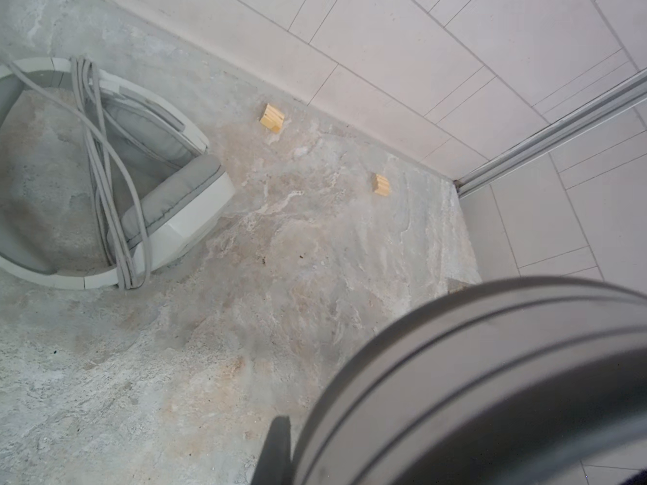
Tell me which of pixel <246, 428> and pixel <339, 143> sits nearer to the lens.
Answer:
pixel <246, 428>
Work out how far pixel <491, 20> is from the camera's viewpoint. Measure in meters. Just the number.
Answer:
0.509
At what distance from the camera does pixel <412, 315> appear (meters)? Just the number.
Answer:
0.067
Estimate the distance from the camera to pixel <188, 96>. Measure in meters. Just the number.
Answer:
0.410
Please tell me the depth of pixel <77, 322> as seen from the camera. Measure in meters. Just the number.
Answer:
0.253
Estimate depth: pixel <346, 335>. Measure in meters. Just the number.
Answer:
0.431
For the log: distance between pixel <77, 322> and pixel <412, 315> (meters)? Just the number.
Answer:
0.296
Measure the straight-line distance from pixel <491, 20> to pixel <339, 143>. Measure in meters. Just the number.
Answer:
0.272
